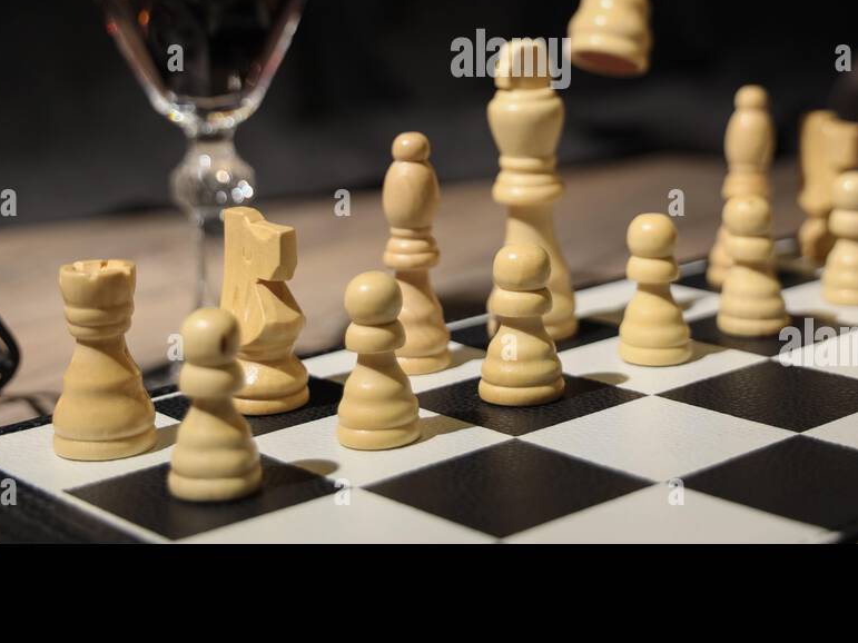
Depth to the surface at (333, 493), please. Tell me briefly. Somewhere near 53 cm.
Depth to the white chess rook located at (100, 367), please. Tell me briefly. Somewhere near 55 cm.
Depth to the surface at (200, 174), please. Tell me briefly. Somewhere near 65 cm.
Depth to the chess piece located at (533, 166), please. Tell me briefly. Somewhere near 65 cm.
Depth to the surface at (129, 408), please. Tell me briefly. Somewhere near 55 cm.
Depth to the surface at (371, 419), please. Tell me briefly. Somewhere near 56 cm.
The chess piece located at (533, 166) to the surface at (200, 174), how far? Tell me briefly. Straight line: 9 cm.
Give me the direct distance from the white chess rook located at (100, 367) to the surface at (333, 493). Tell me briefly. My estimate is 7 cm.
